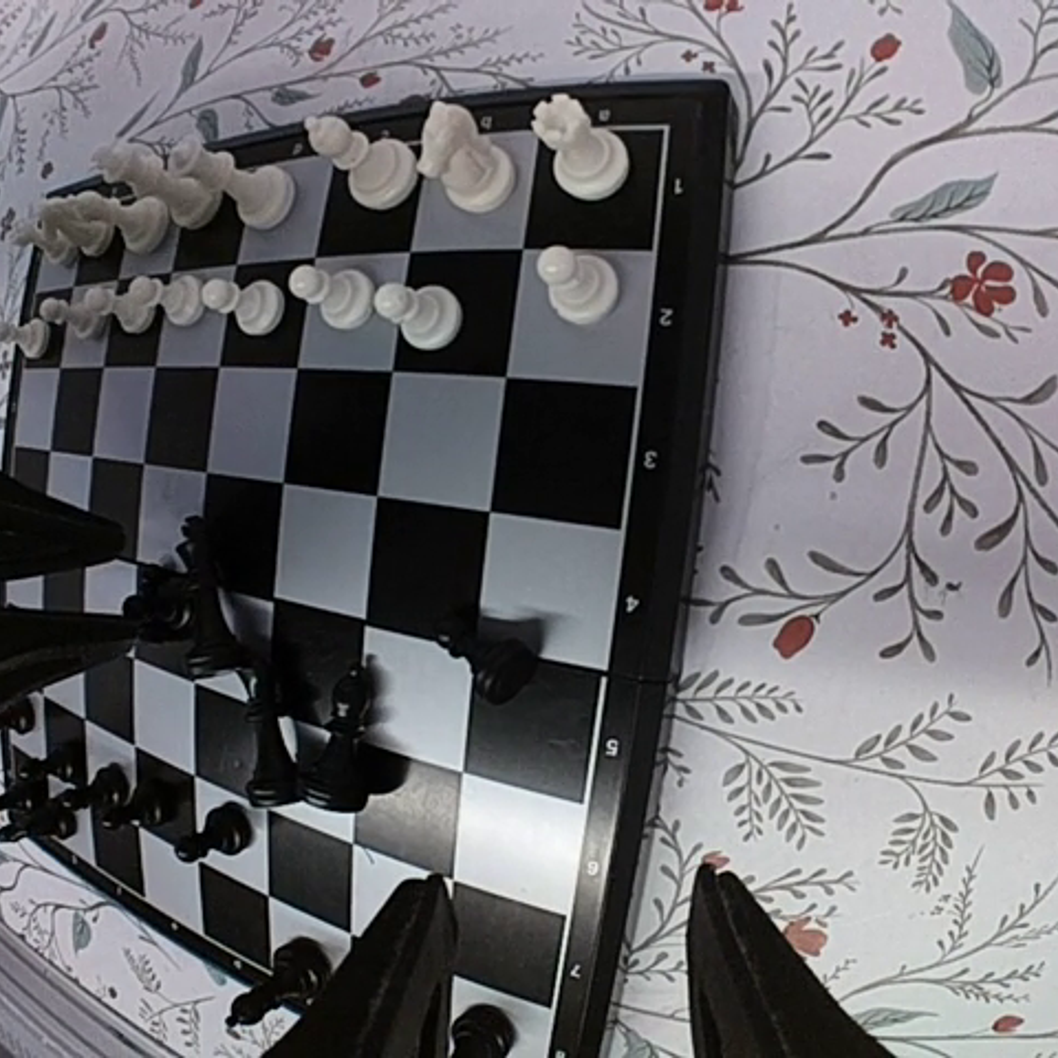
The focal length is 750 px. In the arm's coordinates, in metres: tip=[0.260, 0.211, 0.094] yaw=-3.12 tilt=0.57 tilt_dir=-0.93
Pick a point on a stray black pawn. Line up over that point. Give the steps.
Stray black pawn: at (501, 662)
Going straight down, the gripper lands at: (692, 743)
Offset right in the picture ~ -0.034 m
Offset up in the picture ~ 0.025 m
Picture right, in the arm's axes = (cos(yaw), sin(yaw)) = (cos(-3.12), sin(-3.12)) = (-1.000, -0.022)
Picture up, in the arm's axes = (-sin(yaw), cos(yaw)) = (0.022, -1.000)
Move = offset right * picture right + offset up * picture up = -0.034 * (-1.000, -0.022) + 0.025 * (0.022, -1.000) = (0.035, -0.024) m
New position = tip + move = (0.260, 0.211) + (0.035, -0.024) = (0.295, 0.187) m
Length of the move = sqrt(0.035**2 + (-0.024)**2) = 0.042 m
Lined up before moving (within 0.02 m)? 0.042 >= 0.02, so no
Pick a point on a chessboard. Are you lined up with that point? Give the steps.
Chessboard: at (380, 483)
Going straight down, the gripper lands at: (692, 743)
Offset right in the picture ~ -0.074 m
Offset up in the picture ~ 0.066 m
Picture right, in the arm's axes = (cos(yaw), sin(yaw)) = (cos(-3.12), sin(-3.12)) = (-1.000, -0.022)
Picture up, in the arm's axes = (-sin(yaw), cos(yaw)) = (0.022, -1.000)
Move = offset right * picture right + offset up * picture up = -0.074 * (-1.000, -0.022) + 0.066 * (0.022, -1.000) = (0.075, -0.064) m
New position = tip + move = (0.260, 0.211) + (0.075, -0.064) = (0.335, 0.147) m
Length of the move = sqrt(0.075**2 + (-0.064)**2) = 0.099 m
Lined up (within 0.02 m)? 0.099 >= 0.02, so no
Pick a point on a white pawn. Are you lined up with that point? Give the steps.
White pawn: at (580, 281)
Going straight down, the gripper lands at: (692, 743)
Offset right in the picture ~ -0.015 m
Offset up in the picture ~ 0.104 m
Picture right, in the arm's axes = (cos(yaw), sin(yaw)) = (cos(-3.12), sin(-3.12)) = (-1.000, -0.022)
Picture up, in the arm's axes = (-sin(yaw), cos(yaw)) = (0.022, -1.000)
Move = offset right * picture right + offset up * picture up = -0.015 * (-1.000, -0.022) + 0.104 * (0.022, -1.000) = (0.017, -0.104) m
New position = tip + move = (0.260, 0.211) + (0.017, -0.104) = (0.277, 0.107) m
Length of the move = sqrt(0.017**2 + (-0.104)**2) = 0.105 m
Lined up (within 0.02 m)? 0.105 >= 0.02, so no
